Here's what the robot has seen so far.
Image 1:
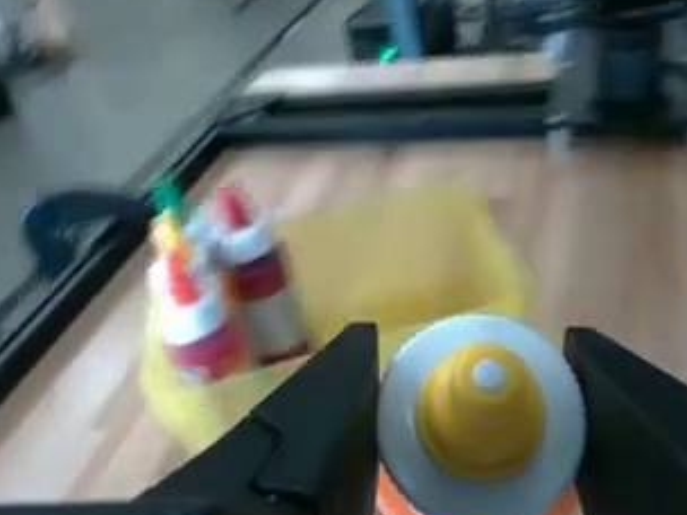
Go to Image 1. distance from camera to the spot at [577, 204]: 53 cm
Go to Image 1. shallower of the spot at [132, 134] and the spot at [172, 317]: The spot at [172, 317]
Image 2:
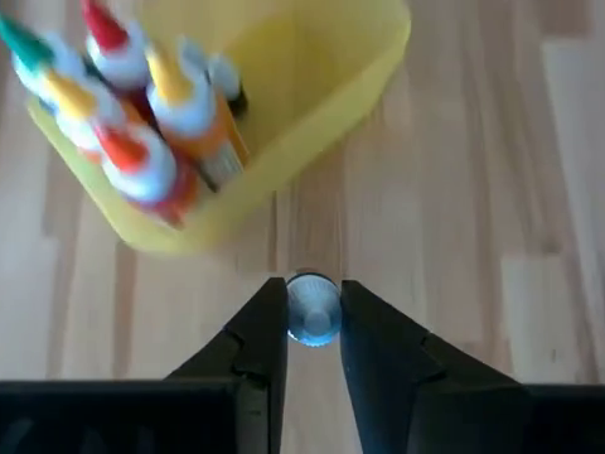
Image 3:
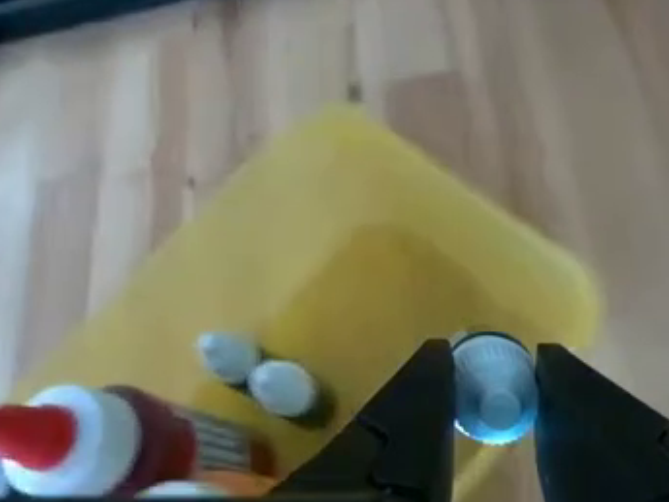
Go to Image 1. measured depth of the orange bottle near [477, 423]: 9 cm
